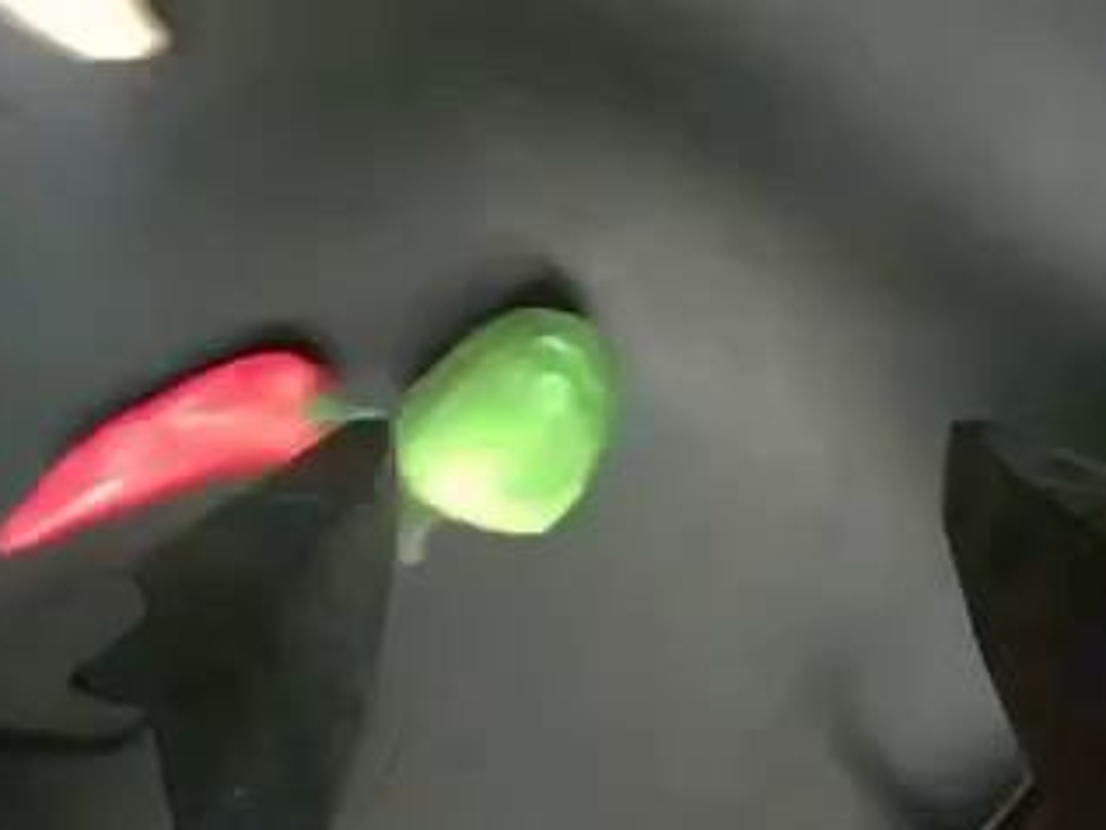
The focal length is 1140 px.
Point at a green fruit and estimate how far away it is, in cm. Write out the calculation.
Position in the image: (509, 411)
Endpoints: (456, 521), (559, 314)
Apparent size = √((559 - 456)² + (521 - 314)²) = 231 px
Physical size ≈ 3.4 cm
Distance from the camera = focal length × physical size / apparent size = 1140 × 3.4 / 231 = 16.8 cm
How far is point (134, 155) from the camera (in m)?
0.175
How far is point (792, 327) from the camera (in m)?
0.191
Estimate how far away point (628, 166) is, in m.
0.181
